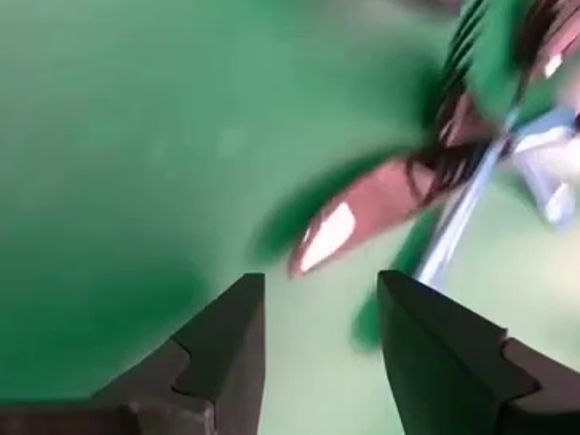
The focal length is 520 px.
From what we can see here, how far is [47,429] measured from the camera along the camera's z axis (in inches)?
1.36

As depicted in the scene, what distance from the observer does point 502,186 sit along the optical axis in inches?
8.65

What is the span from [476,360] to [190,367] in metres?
0.037

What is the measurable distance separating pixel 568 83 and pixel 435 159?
0.133 metres

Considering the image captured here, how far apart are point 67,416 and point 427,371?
5.9cm

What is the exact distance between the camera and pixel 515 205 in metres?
0.233

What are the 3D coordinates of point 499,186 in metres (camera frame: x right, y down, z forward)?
(0.087, -0.013, 0.218)

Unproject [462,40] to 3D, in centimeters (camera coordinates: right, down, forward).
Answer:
(6.1, -6.3, 18.4)

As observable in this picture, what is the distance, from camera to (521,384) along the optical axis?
0.205ft

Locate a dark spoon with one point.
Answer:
[357,219]

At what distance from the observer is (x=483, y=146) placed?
196 mm

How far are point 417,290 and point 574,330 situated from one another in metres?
0.269

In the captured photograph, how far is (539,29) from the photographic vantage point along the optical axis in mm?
221

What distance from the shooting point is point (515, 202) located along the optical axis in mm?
232

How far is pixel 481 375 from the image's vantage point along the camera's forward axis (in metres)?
0.066
